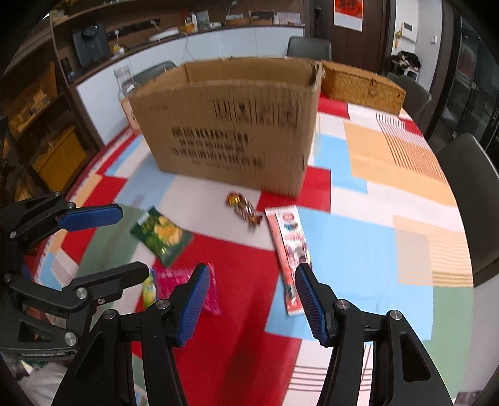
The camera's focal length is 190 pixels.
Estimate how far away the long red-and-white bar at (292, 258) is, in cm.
20.2
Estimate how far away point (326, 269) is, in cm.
19.8
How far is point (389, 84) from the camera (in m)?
0.35
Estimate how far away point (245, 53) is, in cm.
145.0
